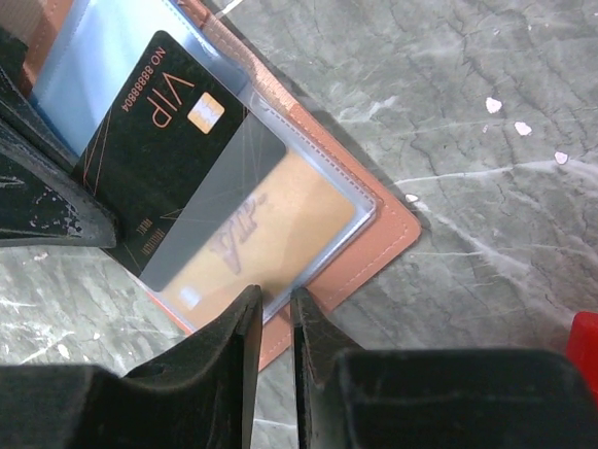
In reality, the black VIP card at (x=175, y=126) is 5 cm wide.
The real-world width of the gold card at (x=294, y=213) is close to 3 cm.
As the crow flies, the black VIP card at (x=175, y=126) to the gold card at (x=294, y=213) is 5 cm.
